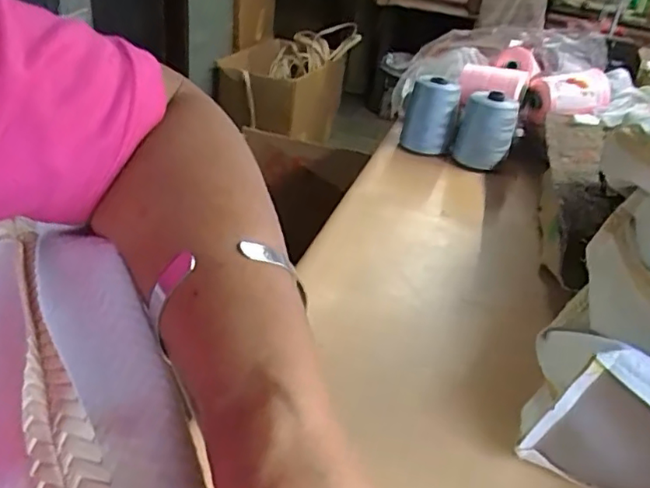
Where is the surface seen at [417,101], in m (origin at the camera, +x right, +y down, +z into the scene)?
(0.154, -0.236, 0.962)

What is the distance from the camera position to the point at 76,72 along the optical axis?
213 mm

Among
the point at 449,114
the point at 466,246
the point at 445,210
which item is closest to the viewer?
the point at 466,246

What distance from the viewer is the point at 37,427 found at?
0.17m

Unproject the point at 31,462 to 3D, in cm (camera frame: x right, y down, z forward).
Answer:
(-8.4, 6.2, 16.6)

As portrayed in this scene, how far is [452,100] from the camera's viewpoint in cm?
90.8

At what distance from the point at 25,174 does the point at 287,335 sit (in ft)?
0.40

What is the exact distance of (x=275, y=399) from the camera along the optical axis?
0.481 ft

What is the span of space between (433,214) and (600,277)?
10.80 inches

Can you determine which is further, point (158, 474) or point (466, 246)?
point (466, 246)

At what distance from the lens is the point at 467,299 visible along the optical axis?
0.62 meters

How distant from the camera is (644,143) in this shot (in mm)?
436

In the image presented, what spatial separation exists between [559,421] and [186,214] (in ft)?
1.07

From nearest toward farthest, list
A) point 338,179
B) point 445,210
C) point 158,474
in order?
point 158,474, point 445,210, point 338,179

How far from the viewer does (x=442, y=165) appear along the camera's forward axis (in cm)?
92.1

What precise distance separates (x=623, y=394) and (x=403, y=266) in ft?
1.01

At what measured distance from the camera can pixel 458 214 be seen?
791 mm

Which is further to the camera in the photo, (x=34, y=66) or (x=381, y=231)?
(x=381, y=231)

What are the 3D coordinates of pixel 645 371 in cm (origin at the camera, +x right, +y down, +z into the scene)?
(20.7, 8.2, 37.6)

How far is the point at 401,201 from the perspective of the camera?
2.622 feet

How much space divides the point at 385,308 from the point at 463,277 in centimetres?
10.0

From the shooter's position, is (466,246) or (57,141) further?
(466,246)

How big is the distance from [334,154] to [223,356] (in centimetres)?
107.3
